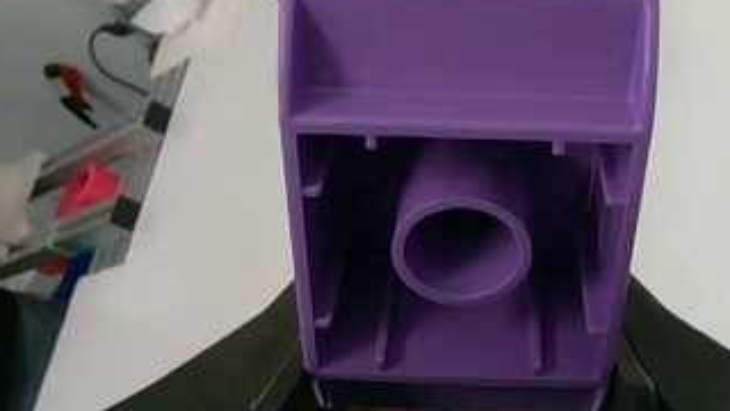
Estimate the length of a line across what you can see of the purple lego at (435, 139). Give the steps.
True size: about 3.3 cm
Edge pixels: (284, 134), (647, 148)
Size in pixels = sqrt((647 - 284)^2 + (148 - 134)^2) = 363 px
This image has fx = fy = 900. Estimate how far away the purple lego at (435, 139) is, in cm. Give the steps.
Depth = focal length * true size / size in pixels = 900 * 3.3 / 363 = 8.2 cm
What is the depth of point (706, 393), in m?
0.08
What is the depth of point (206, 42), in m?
0.95
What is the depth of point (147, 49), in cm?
139.9
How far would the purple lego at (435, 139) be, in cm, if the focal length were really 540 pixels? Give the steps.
Depth = focal length * true size / size in pixels = 540 * 3.3 / 363 = 4.9 cm
